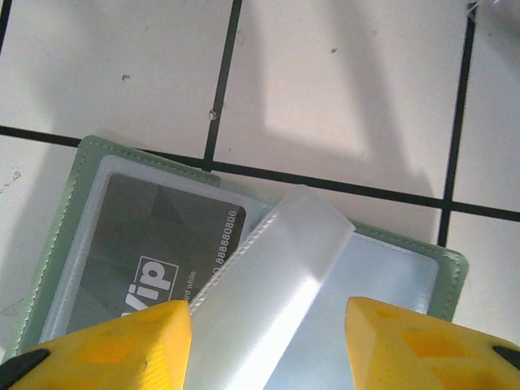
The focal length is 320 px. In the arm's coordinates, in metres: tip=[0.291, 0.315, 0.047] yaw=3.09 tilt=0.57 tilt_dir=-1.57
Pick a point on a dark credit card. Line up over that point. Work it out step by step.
Dark credit card: at (163, 239)
Going straight down, the gripper lands at: (268, 302)
Offset right in the picture ≈ -0.042 m
Offset up in the picture ≈ 0.022 m
Picture right, in the arm's axes = (cos(yaw), sin(yaw)) = (cos(3.09), sin(3.09)) = (-0.999, 0.052)
Picture up, in the arm's axes = (-sin(yaw), cos(yaw)) = (-0.052, -0.999)
Move = offset right × picture right + offset up × picture up = -0.042 × (-0.999, 0.052) + 0.022 × (-0.052, -0.999) = (0.041, -0.024) m
Target = tip + move = (0.291, 0.315) + (0.041, -0.024) = (0.332, 0.291) m
Distance to move = √(0.041² + (-0.024)²) = 0.048 m
Lined up before the move (within 0.02 m)? 0.048 ≥ 0.02, so no
